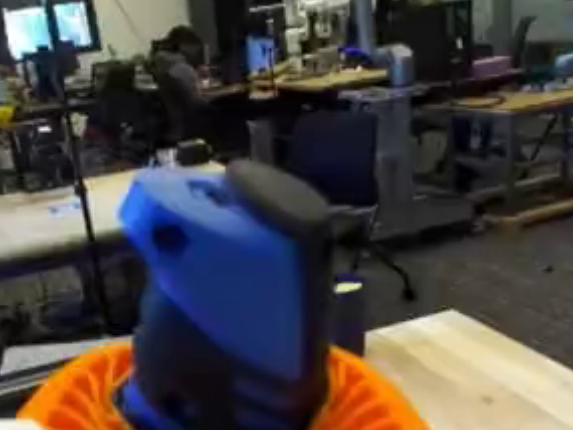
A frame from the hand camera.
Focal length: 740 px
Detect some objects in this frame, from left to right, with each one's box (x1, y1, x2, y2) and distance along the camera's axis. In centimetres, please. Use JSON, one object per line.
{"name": "black office chair", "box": [90, 62, 155, 163], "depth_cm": 512.8}
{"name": "wooden workbench", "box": [275, 68, 388, 94], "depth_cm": 446.4}
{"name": "black office chair", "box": [283, 111, 416, 301], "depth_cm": 318.2}
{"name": "black computer monitor", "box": [382, 0, 474, 82], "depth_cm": 447.8}

